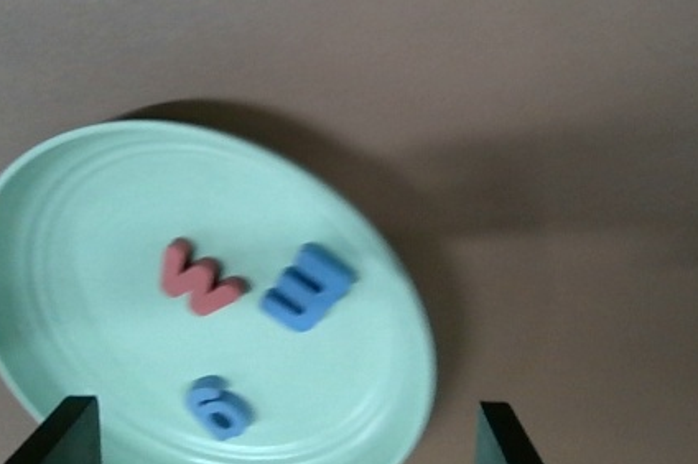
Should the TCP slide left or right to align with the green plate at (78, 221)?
left
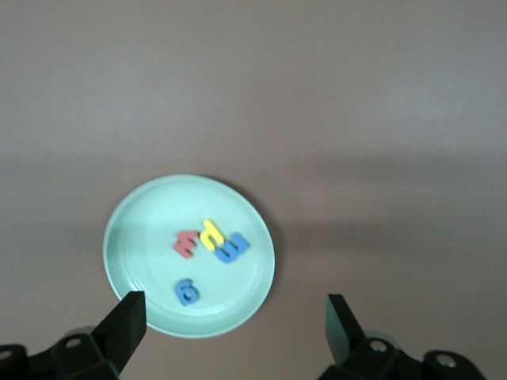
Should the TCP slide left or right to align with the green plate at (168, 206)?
left
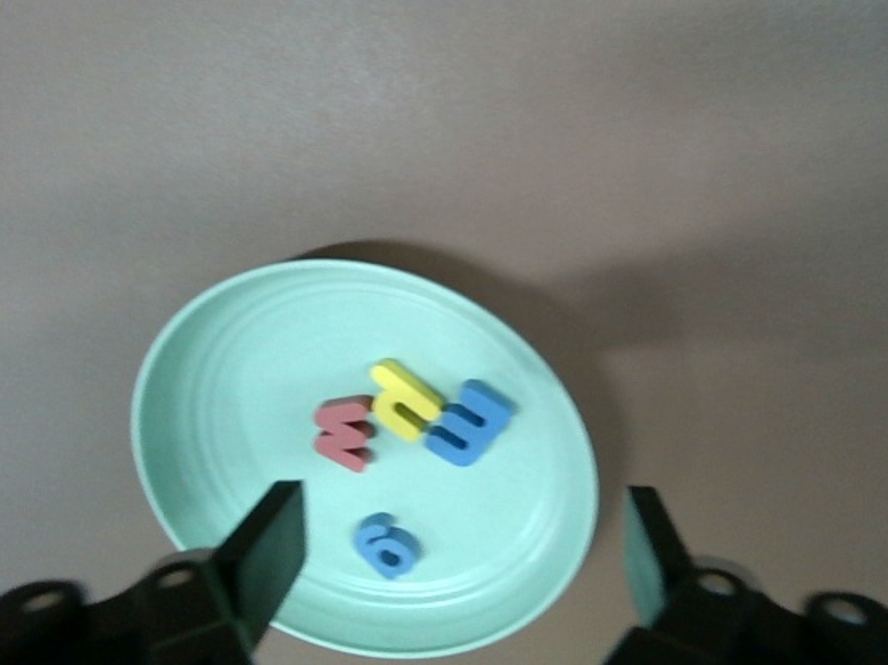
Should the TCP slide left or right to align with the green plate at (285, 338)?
left
